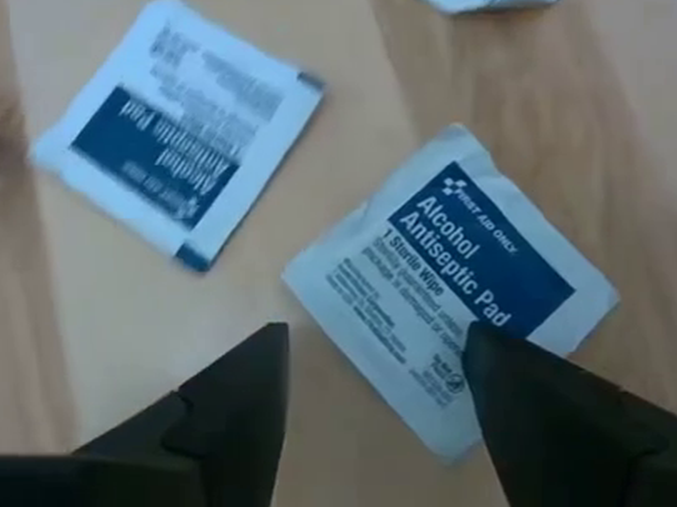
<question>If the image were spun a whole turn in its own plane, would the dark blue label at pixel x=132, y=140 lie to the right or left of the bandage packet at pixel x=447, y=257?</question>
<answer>left</answer>
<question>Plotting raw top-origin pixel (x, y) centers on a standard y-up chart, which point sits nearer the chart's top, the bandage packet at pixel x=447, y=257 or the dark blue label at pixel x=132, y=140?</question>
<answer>the bandage packet</answer>
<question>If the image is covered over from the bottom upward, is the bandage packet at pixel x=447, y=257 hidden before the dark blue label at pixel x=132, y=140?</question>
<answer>yes</answer>
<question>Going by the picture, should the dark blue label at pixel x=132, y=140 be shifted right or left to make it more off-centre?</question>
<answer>left</answer>
